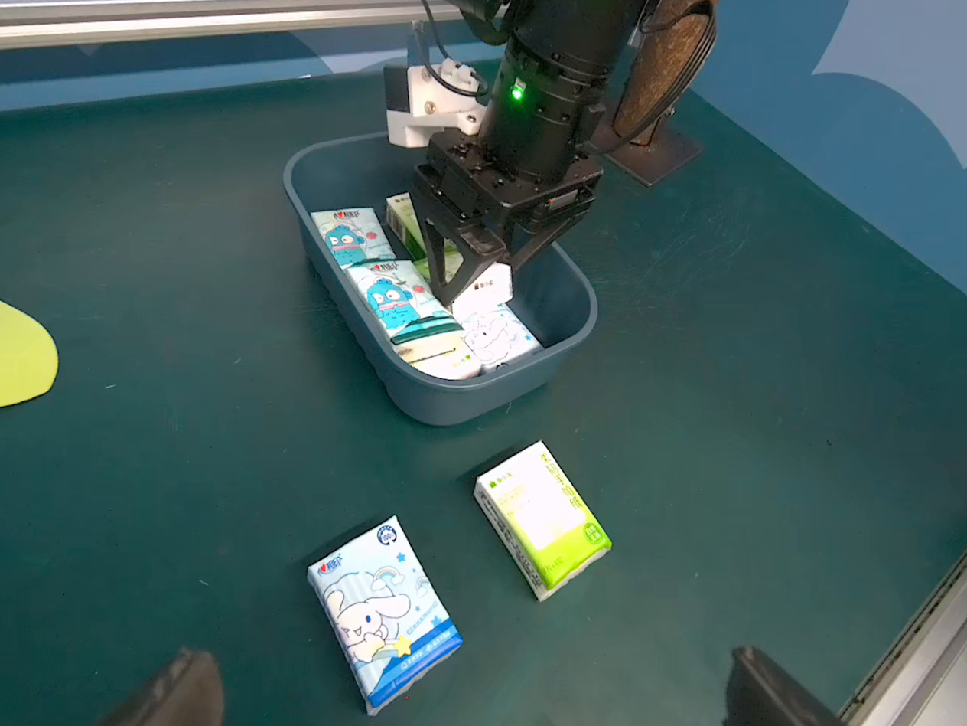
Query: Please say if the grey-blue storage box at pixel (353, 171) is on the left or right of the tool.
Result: Left.
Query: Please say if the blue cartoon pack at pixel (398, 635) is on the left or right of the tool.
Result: Left.
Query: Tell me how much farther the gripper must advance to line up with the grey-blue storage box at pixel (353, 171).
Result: ~382 millimetres.
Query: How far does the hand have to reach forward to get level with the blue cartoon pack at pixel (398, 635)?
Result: ~104 millimetres.
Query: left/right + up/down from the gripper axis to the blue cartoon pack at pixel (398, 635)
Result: 36 millimetres to the left / 134 millimetres down.
